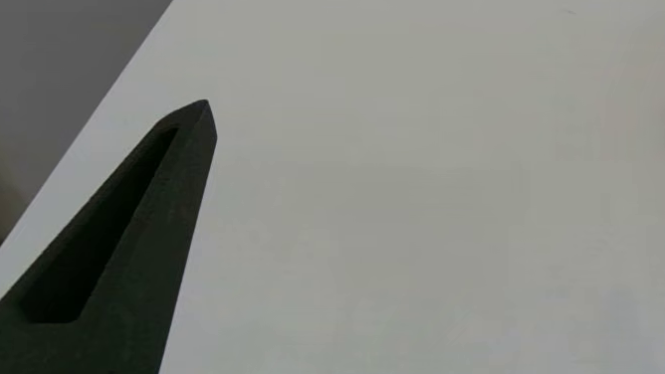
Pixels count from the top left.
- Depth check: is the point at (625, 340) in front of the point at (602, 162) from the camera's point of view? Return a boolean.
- true
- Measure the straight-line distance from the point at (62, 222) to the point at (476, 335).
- Somewhere around 24.3 cm.
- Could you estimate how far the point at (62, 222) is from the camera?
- Somewhere near 39.2 cm.
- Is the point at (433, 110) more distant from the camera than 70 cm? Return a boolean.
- false
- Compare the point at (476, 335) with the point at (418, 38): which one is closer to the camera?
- It looks like the point at (476, 335) is nearer.
